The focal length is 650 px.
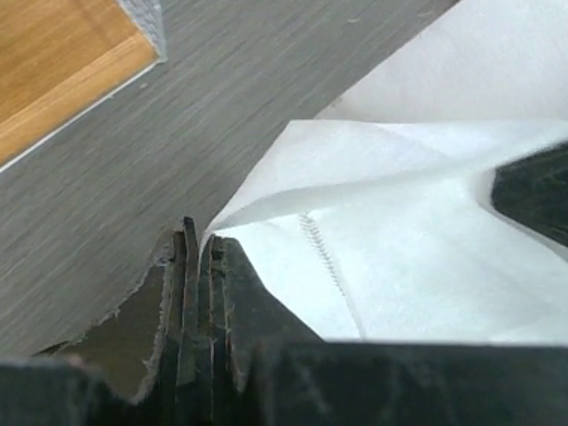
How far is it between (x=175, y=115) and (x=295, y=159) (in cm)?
22.3

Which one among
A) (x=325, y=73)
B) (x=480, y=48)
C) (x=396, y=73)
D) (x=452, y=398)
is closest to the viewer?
(x=452, y=398)

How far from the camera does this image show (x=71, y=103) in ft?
1.22

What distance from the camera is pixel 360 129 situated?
0.19 meters

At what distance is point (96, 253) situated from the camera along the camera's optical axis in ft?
1.22

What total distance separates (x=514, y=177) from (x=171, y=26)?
0.935ft

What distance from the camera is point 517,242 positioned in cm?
18.9

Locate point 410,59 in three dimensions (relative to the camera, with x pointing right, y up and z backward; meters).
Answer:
(0.035, 0.043, -0.181)

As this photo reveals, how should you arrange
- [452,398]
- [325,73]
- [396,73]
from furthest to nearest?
[325,73], [396,73], [452,398]

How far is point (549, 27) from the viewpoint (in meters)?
0.15

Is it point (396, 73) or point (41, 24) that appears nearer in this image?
point (396, 73)

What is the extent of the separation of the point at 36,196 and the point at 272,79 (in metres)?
0.16

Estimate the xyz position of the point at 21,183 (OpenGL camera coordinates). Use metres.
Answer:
(-0.157, 0.018, -0.371)

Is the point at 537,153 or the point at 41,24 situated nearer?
the point at 537,153

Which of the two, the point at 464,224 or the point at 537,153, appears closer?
the point at 537,153

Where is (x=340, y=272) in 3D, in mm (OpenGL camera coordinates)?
(16, -17, -194)

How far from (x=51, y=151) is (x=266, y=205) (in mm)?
241

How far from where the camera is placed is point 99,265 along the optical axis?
1.218 ft

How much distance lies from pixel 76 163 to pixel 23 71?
6.5cm

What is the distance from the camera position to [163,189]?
38.4 cm

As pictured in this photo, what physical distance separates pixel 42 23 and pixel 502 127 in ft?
1.01

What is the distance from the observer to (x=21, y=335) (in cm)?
35.8

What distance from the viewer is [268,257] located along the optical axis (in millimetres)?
188
